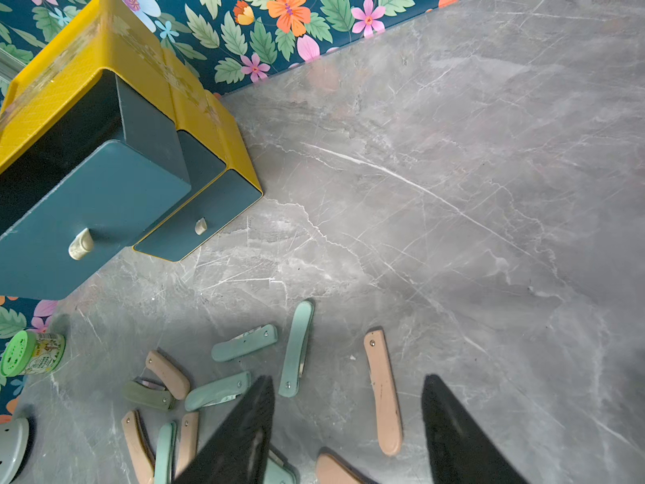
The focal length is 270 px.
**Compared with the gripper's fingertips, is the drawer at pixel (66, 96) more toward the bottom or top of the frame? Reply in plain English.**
The drawer at pixel (66, 96) is closer to the top edge than the gripper's fingertips.

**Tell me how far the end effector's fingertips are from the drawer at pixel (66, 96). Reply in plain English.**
Straight-line range from the fingertips to the drawer at pixel (66, 96): 12.9 in.

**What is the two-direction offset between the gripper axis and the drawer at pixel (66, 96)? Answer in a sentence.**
The in-plane displacement from the gripper axis to the drawer at pixel (66, 96) amounts to 9.6 in to the left and 3.3 in up.

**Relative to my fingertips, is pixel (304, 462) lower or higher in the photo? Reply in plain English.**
In the photo, pixel (304, 462) appears lower than the fingertips.

